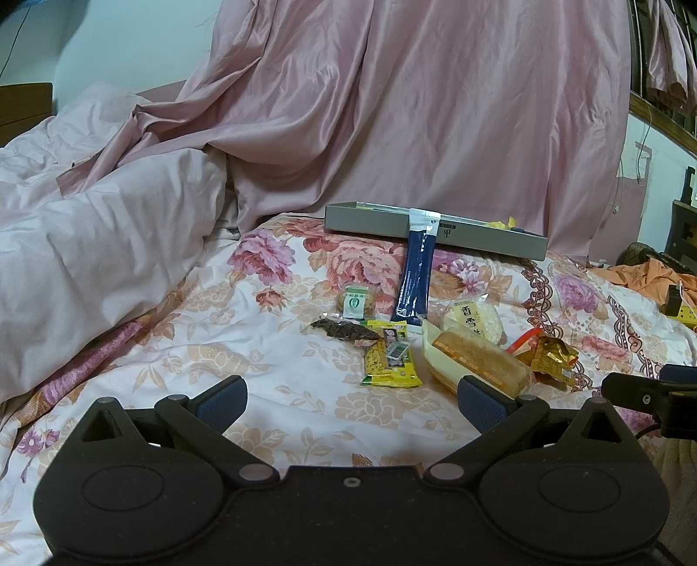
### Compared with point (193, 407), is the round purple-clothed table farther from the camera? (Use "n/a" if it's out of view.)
n/a

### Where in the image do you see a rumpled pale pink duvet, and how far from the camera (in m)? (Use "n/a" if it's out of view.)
(87, 244), 0.256 meters

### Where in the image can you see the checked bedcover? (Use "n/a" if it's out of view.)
n/a

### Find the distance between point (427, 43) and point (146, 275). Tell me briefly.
The distance is about 0.689 meters.

